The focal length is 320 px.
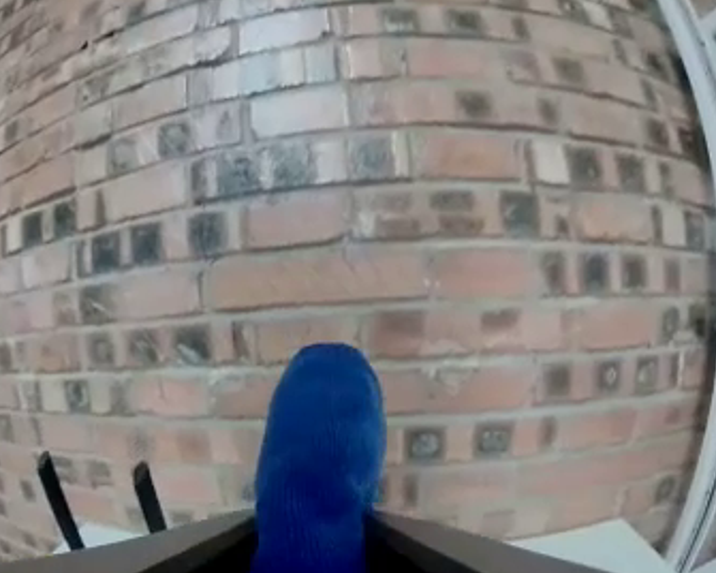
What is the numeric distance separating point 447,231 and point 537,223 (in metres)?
0.104

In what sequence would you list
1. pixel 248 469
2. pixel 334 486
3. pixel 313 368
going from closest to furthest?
pixel 334 486, pixel 313 368, pixel 248 469

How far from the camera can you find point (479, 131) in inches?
13.63

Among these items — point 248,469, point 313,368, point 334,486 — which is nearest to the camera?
point 334,486

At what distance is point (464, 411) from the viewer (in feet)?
1.092

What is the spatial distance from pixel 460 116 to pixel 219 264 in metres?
0.311

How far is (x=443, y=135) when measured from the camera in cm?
34.6

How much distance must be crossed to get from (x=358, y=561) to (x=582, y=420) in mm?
390

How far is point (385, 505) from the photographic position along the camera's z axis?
326mm

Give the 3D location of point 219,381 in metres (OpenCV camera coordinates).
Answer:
(-0.156, 0.104, 0.331)

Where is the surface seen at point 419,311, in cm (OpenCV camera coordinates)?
(6.5, 2.5, 33.7)

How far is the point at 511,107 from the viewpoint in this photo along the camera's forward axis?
348 mm

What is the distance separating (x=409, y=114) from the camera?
346 mm

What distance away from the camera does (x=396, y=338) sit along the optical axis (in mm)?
335

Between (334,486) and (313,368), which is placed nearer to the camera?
(334,486)

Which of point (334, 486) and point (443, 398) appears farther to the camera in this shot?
point (443, 398)

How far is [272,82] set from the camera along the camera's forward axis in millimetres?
347

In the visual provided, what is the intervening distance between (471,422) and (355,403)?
28.8 centimetres

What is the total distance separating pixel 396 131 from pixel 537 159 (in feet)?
0.524

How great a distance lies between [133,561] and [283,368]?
0.948 feet

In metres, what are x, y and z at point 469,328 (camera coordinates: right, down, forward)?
(0.118, 0.042, 0.337)

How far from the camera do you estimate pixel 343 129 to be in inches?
13.56
